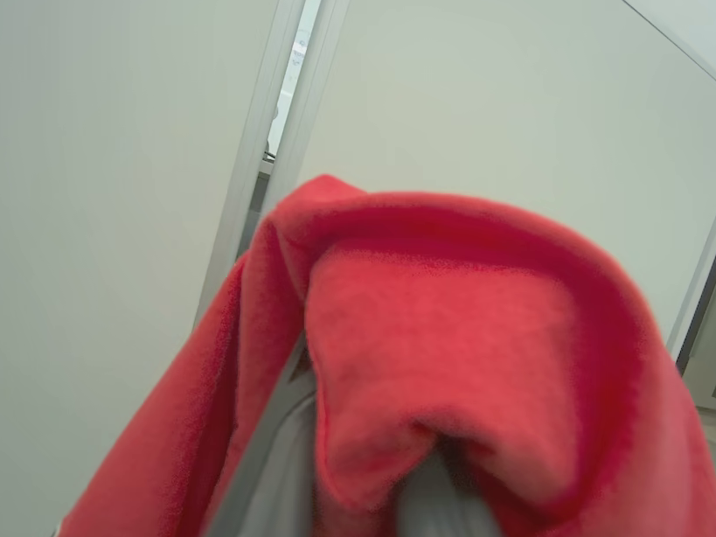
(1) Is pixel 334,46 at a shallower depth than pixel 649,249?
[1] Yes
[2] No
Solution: [1]
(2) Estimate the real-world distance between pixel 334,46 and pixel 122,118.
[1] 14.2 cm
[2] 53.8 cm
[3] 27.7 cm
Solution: [3]
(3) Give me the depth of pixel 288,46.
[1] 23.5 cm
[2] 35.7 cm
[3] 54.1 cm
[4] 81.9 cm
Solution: [3]
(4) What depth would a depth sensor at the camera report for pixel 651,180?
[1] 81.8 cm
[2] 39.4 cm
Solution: [1]
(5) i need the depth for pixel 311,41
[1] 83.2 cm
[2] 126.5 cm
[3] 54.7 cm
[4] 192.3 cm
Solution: [3]
